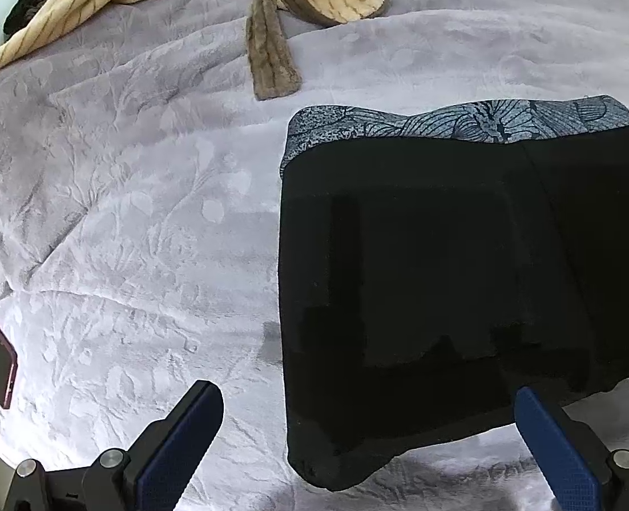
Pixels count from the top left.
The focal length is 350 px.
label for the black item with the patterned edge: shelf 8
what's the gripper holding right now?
it isn't holding anything.
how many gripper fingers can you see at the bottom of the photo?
there are two gripper fingers.
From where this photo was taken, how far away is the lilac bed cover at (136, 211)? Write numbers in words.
thirty centimetres
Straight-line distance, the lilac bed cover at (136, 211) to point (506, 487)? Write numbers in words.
thirty-six centimetres
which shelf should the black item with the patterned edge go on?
it should go on shelf 8.
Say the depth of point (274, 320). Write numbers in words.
twenty-four centimetres
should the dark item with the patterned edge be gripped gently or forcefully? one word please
gently
